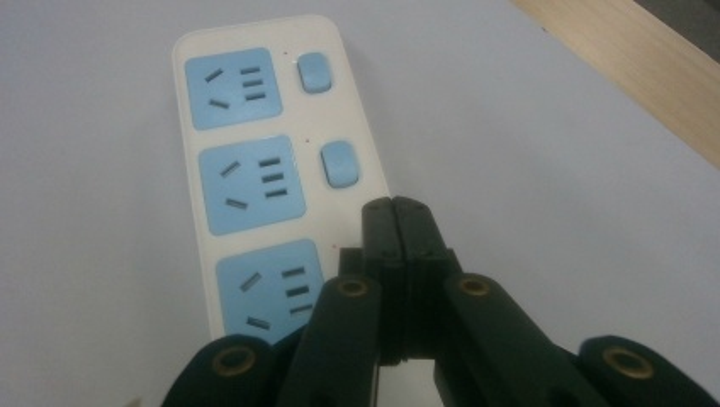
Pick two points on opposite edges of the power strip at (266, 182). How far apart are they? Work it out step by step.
Actual size ≈ 7.0 cm
Opposite edges: (190, 193), (380, 166)
Size in the image = √((380 − 190)² + (193 − 166)²) = 192 px
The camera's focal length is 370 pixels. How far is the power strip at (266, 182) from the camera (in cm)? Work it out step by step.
Depth = focal length × actual size / size in the image = 370 × 7.0 / 192 = 13.5 cm
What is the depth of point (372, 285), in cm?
7.3
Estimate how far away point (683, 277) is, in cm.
17.2
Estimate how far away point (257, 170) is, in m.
0.137
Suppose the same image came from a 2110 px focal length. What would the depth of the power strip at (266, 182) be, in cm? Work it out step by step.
Depth = focal length × actual size / size in the image = 2110 × 7.0 / 192 = 76.9 cm
